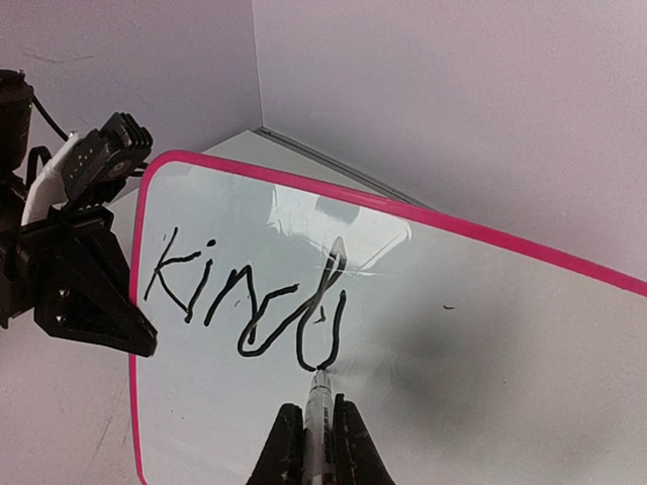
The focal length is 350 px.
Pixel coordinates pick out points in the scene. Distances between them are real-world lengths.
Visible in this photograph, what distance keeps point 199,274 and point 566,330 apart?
6.81 inches

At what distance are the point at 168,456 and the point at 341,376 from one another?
0.156 m

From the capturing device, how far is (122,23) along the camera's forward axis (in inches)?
16.44

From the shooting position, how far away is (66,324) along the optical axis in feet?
0.570

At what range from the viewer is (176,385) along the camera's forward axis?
185 millimetres

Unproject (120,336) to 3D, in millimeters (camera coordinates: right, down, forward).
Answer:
(-118, 56, 181)

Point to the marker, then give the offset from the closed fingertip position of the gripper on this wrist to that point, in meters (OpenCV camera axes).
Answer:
[318,409], offset (-0.002, -0.007, -0.008)

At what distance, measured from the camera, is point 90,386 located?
31.4 cm

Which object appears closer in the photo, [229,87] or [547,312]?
[547,312]

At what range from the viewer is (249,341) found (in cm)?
16.4

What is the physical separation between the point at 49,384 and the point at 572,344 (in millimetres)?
486

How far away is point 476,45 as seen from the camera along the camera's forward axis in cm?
35.4

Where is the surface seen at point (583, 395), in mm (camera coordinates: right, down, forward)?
(121, 69, 115)

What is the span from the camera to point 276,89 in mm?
664

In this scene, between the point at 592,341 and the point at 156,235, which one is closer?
the point at 592,341

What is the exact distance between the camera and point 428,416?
0.139 m

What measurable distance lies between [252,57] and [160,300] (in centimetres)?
62.4

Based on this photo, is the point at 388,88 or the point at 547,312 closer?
the point at 547,312
